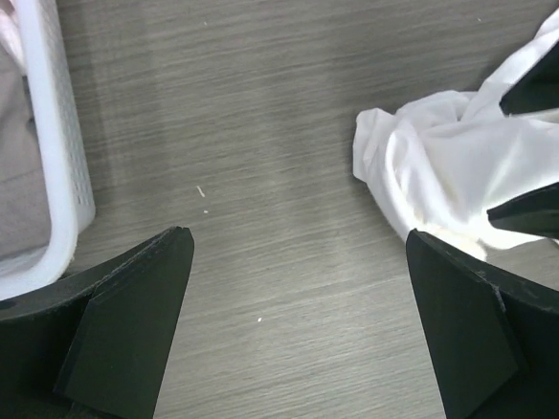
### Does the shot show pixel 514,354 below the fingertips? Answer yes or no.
Yes

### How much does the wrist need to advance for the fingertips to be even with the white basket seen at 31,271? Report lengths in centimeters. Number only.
1.8

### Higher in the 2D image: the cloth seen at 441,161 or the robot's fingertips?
The cloth seen at 441,161

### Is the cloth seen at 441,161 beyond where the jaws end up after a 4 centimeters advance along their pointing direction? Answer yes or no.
Yes

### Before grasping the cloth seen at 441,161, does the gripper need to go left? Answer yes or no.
No

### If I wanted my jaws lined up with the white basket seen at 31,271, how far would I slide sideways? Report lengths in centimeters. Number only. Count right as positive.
-15.0

